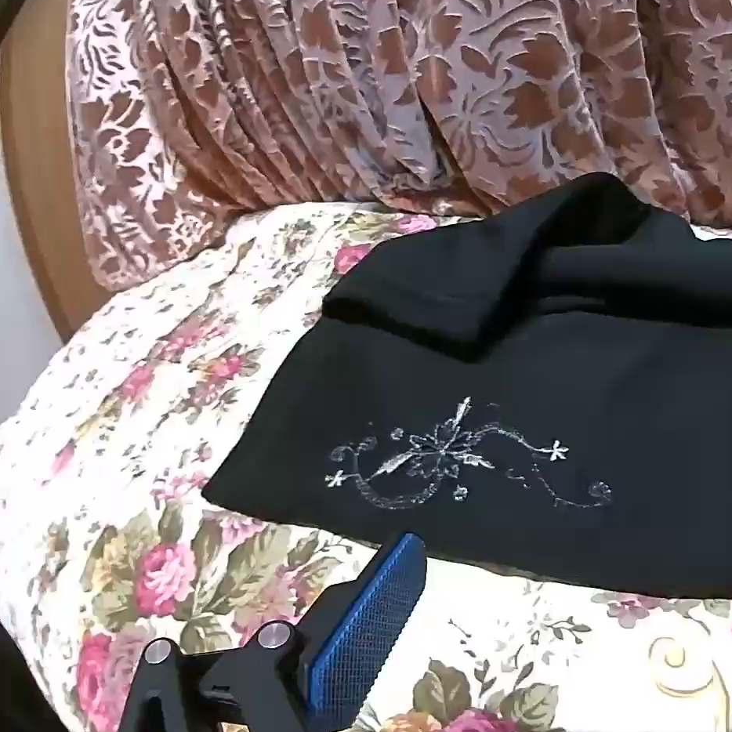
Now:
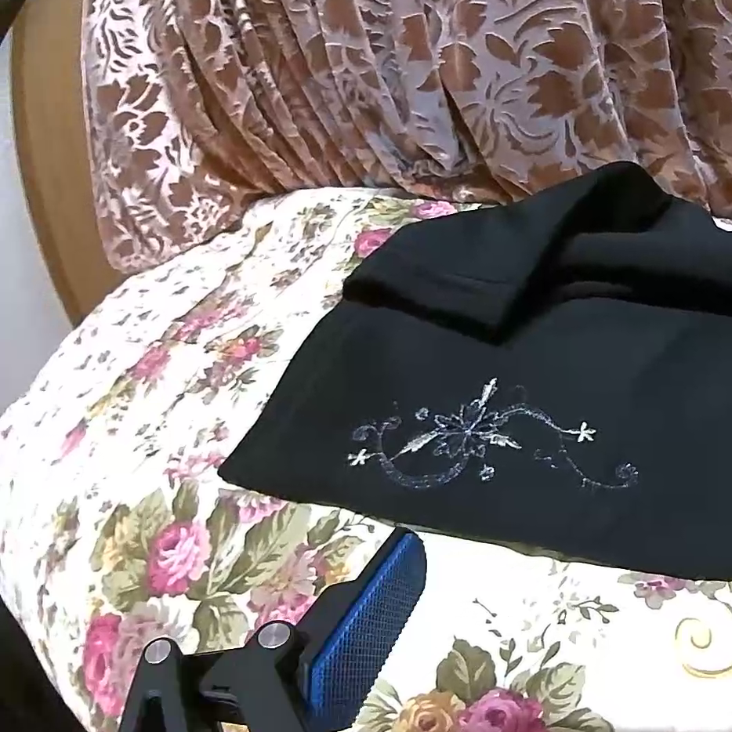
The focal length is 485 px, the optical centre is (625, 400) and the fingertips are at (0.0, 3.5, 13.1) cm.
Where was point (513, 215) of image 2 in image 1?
[489, 229]
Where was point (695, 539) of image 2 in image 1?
[667, 557]
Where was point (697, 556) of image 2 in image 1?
[670, 573]
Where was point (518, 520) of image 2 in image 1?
[493, 540]
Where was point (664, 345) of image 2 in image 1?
[639, 358]
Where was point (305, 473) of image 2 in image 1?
[286, 494]
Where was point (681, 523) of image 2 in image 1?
[654, 541]
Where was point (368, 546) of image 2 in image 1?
[346, 567]
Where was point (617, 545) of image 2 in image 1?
[590, 564]
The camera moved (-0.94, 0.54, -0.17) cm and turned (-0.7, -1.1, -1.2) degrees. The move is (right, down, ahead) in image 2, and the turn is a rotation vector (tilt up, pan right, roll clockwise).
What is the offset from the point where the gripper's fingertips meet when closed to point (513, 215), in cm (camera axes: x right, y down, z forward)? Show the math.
In image 1: (489, 229)
Lens distortion: too large to triangulate
Depth by eye ≈ 31.9 cm
Right of the camera ≈ -7.9 cm
Down from the camera ≈ -13.1 cm
Offset = (right, down, depth) - fingertips = (-7.9, -13.1, 31.9) - (0.0, 3.5, 13.1) = (-7.9, -16.6, 18.8) cm
Between the fingers? no
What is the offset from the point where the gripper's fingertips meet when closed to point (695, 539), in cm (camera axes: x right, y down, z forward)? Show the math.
In image 1: (667, 557)
Lens distortion: small
With the camera's turn undone = (667, 557) rotated by (0.7, 1.1, 1.2) degrees = (673, 552)
Disparity in x = 673 - 695 = -22 px
Pixels from centre = 673 - 625 = 48 px
Depth = (focal length · move right - pixels from centre · move ahead) / disparity = (485 · (-0.94) - 48 · (-0.17)) / (-22) = (-455.9 - (-8.16)) / (-22) = -447.74 / (-22) = 20.4 cm
Right of the camera ≈ 3.1 cm
Down from the camera ≈ 6.1 cm
Offset = (right, down, depth) - fingertips = (3.1, 6.1, 20.4) - (0.0, 3.5, 13.1) = (3.1, 2.6, 7.3) cm
Between the fingers? no
